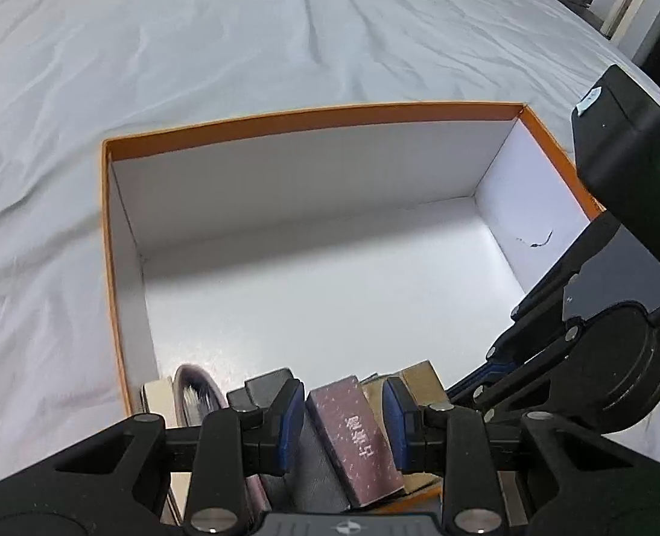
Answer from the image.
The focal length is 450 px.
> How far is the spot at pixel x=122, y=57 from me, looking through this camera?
41.6 centimetres
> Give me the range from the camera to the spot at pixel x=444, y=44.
53.3 centimetres
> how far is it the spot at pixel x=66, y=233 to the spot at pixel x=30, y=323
7.4 centimetres
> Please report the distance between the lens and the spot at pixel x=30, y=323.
25.4 centimetres
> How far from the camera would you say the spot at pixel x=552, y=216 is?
28.9 centimetres
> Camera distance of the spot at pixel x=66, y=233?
29.4 centimetres
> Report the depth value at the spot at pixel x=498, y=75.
51.6 centimetres
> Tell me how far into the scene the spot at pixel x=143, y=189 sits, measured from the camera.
24.2 centimetres
